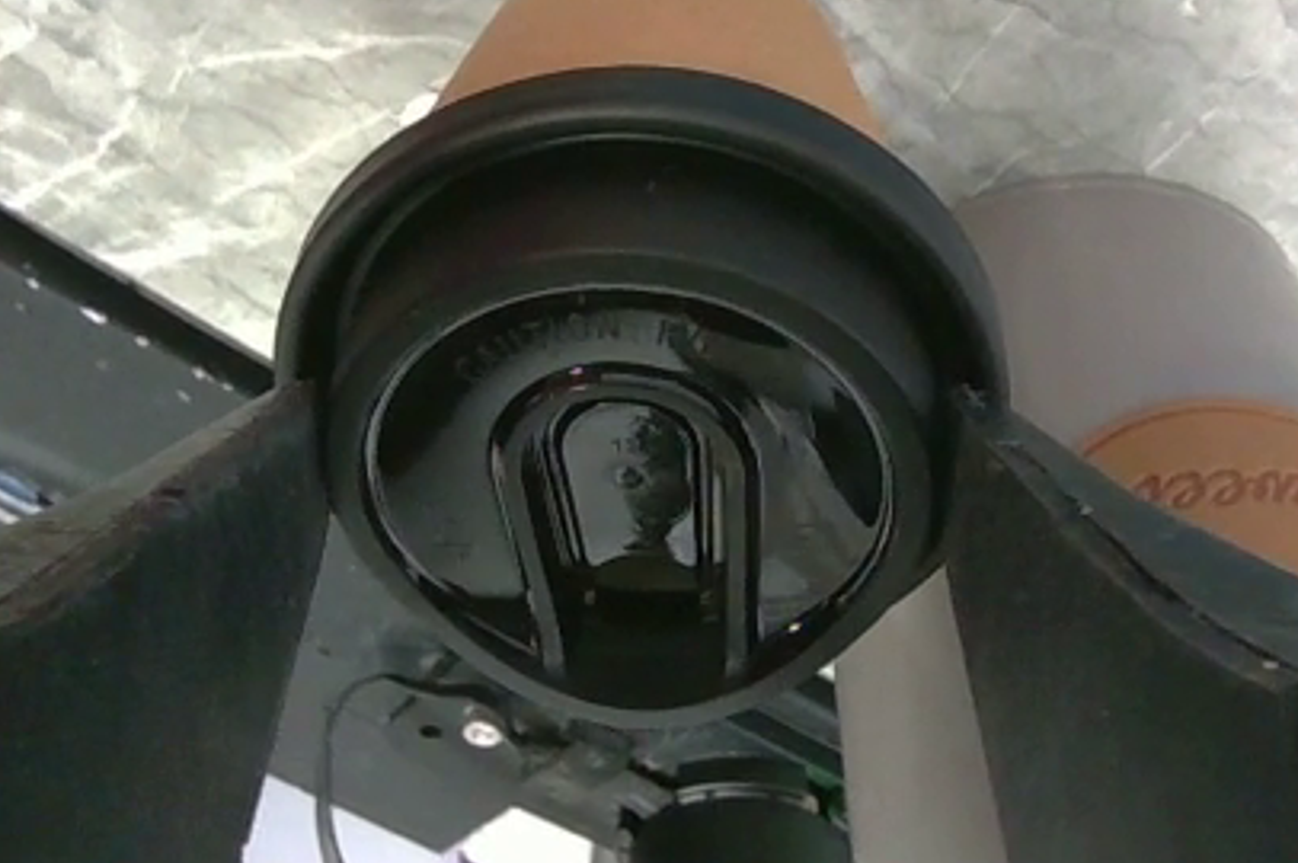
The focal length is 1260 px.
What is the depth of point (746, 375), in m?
0.14
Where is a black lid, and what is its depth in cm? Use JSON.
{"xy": [637, 327], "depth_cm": 13.2}
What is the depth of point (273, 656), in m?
0.13
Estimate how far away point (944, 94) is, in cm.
22.9
